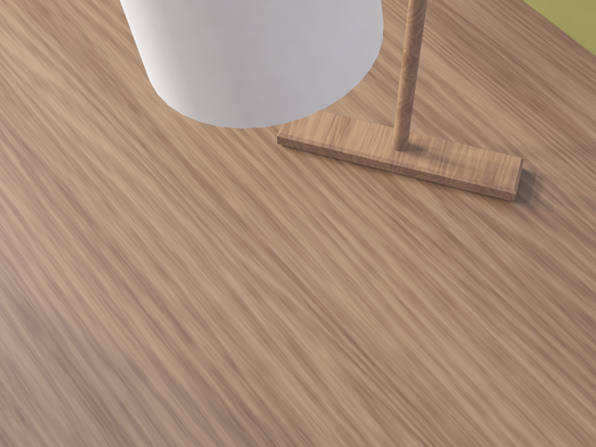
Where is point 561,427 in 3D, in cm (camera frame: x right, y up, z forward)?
(14.7, -11.3, 55.3)

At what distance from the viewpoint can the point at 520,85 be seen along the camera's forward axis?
697mm

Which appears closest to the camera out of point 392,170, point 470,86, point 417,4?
point 417,4

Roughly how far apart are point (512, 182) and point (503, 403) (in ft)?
0.49

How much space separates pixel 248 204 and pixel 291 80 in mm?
338

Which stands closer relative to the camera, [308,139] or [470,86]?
[308,139]

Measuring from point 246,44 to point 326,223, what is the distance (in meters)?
0.35

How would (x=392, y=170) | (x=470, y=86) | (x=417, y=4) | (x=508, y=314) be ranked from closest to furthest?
(x=417, y=4) → (x=508, y=314) → (x=392, y=170) → (x=470, y=86)

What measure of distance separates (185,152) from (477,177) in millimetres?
193

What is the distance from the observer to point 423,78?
0.70 metres

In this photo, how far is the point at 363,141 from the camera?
0.65 m

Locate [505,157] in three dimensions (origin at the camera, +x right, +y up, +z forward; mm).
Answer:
(135, 43, 645)

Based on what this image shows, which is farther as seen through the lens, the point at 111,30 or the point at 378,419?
the point at 111,30

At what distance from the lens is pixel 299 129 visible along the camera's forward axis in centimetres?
66.0

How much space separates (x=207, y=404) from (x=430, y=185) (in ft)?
0.68

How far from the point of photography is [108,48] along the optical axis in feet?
2.36

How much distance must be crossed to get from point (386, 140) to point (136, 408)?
23.7cm

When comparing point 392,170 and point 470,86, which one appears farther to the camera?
point 470,86

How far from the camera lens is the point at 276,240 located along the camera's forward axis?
0.62 m

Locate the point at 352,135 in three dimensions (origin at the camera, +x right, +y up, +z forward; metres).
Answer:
(0.036, 0.058, 0.657)

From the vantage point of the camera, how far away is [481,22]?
0.73m

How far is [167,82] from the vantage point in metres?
0.32

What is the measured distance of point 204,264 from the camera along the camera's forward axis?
615 millimetres
